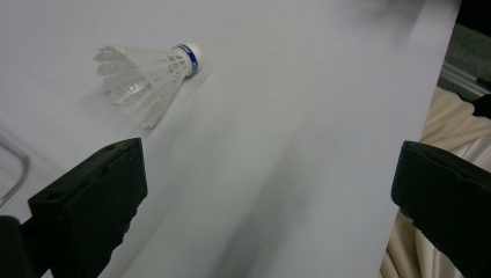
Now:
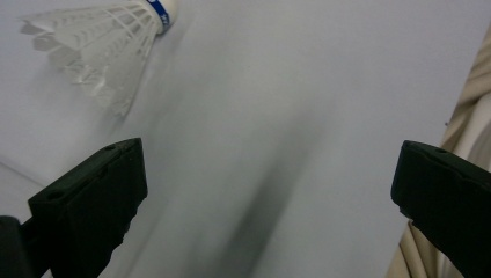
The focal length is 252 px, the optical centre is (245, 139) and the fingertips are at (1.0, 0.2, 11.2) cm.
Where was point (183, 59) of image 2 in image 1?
[203, 96]
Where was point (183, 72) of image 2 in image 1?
[202, 105]
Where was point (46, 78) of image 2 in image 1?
[95, 98]
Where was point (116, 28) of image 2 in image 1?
[160, 63]
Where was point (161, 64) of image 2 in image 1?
[185, 98]
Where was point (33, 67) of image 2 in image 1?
[87, 88]
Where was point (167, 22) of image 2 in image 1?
[195, 68]
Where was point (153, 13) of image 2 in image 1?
[187, 59]
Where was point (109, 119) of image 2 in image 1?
[137, 132]
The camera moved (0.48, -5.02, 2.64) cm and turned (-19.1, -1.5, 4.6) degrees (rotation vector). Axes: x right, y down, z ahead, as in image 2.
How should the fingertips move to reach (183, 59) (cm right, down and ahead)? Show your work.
Match in image 1: (203, 96)
Lens distortion: small
Corrected for the turn = (203, 96) rotated by (19.1, 1.5, -4.6) degrees = (198, 5)
Disparity in y = 5 - 59 = -54 px
Pixels from centre = 5 - 139 = -134 px
Depth = (focal length * move down - pixels from centre * move ahead) / disparity = (252 * (-5.02) - (-134) * 2.64) / (-54) = (-1265.04 - (-353.76)) / (-54) = -911.28 / (-54) = 16.9 cm
Right of the camera = (x - centre x) * depth / focal length = (183 - 245) * 16.9 / 252 = -4.2 cm
Down from the camera = (y - centre y) * depth / focal length = (59 - 139) * 16.9 / 252 = -5.4 cm
From the fingertips = (right, down, depth) - fingertips = (-4.2, -5.4, 16.9) - (1.0, 0.2, 11.2) = (-5.2, -5.6, 5.7) cm
Between the fingers? no
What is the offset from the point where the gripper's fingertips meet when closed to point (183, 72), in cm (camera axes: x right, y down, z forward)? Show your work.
Match in image 1: (202, 105)
Lens distortion: small
Corrected for the turn = (202, 105) rotated by (19.1, 1.5, -4.6) degrees = (198, 16)
Disparity in y = 16 - 72 = -56 px
Pixels from centre = 16 - 139 = -123 px
Depth = (focal length * move down - pixels from centre * move ahead) / disparity = (252 * (-5.02) - (-123) * 2.64) / (-56) = (-1265.04 - (-324.72)) / (-56) = -940.32 / (-56) = 16.8 cm
Right of the camera = (x - centre x) * depth / focal length = (183 - 245) * 16.8 / 252 = -4.1 cm
Down from the camera = (y - centre y) * depth / focal length = (72 - 139) * 16.8 / 252 = -4.5 cm
From the fingertips = (right, down, depth) - fingertips = (-4.1, -4.5, 16.8) - (1.0, 0.2, 11.2) = (-5.1, -4.7, 5.6) cm
Between the fingers? no
